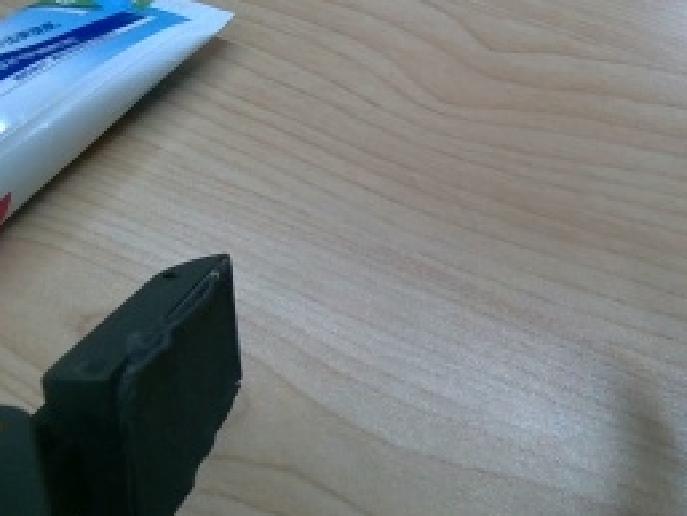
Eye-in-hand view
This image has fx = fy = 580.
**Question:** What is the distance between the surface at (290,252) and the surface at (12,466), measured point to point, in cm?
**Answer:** 8.6 cm

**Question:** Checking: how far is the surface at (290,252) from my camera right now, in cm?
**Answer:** 14.0 cm

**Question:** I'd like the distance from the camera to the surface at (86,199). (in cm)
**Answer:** 15.7 cm

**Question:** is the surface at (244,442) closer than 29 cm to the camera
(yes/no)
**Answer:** yes

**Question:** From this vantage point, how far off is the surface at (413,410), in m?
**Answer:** 0.116 m

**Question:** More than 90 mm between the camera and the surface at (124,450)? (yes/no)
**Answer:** no

